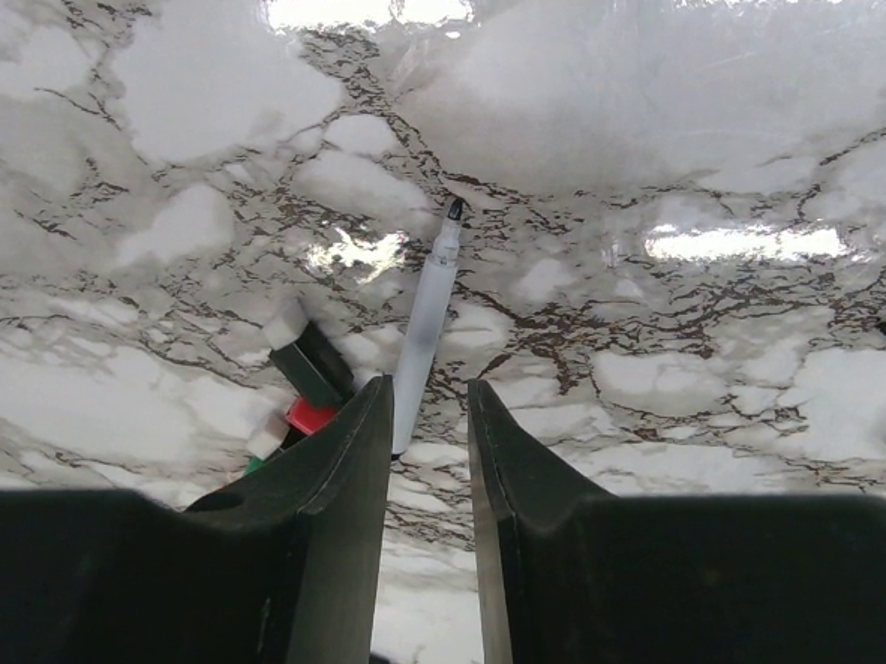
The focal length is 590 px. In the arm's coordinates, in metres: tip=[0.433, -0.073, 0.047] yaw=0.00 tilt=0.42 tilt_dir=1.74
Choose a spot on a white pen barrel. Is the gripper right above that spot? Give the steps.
White pen barrel: pixel (426, 317)
Where the gripper would land: (439, 345)
Gap right in the image ≈ -0.003 m
Gap up in the image ≈ 0.009 m
Image right, in the arm's axes = (cos(yaw), sin(yaw)) = (cos(0.00), sin(0.00)) = (1.000, 0.000)
Image up, in the arm's axes = (-sin(yaw), cos(yaw)) = (0.000, 1.000)
Move = gap right × image right + gap up × image up = -0.003 × (1.000, 0.000) + 0.009 × (0.000, 1.000) = (-0.003, 0.009) m
Goal = tip + move = (0.433, -0.073) + (-0.003, 0.009) = (0.430, -0.064) m
Length of the move = √((-0.003)² + 0.009²) = 0.009 m
Lined up (within 0.02 m)? 0.009 < 0.02, so yes
